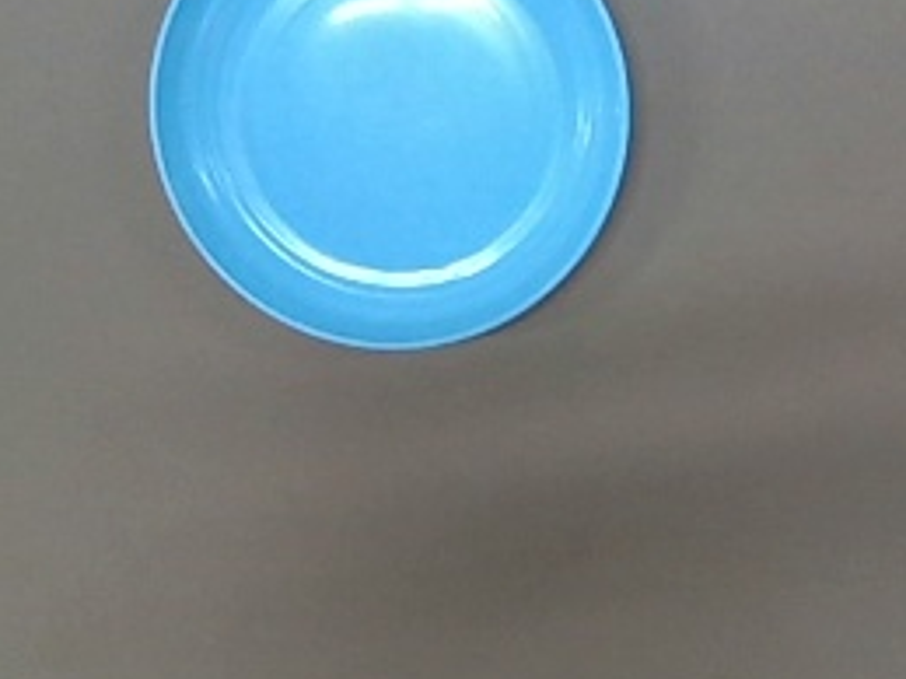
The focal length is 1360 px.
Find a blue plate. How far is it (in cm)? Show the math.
Location: (390, 68)
Edges: (152, 108), (627, 108)
Size in pixels = 627 - 152 = 475 px
Real size ≈ 19.6 cm
Depth = focal length × real size / size in pixels = 1360 × 19.6 / 475 = 56.1 cm
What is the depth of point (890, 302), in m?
0.58
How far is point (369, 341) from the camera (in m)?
0.57
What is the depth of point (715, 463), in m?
0.60
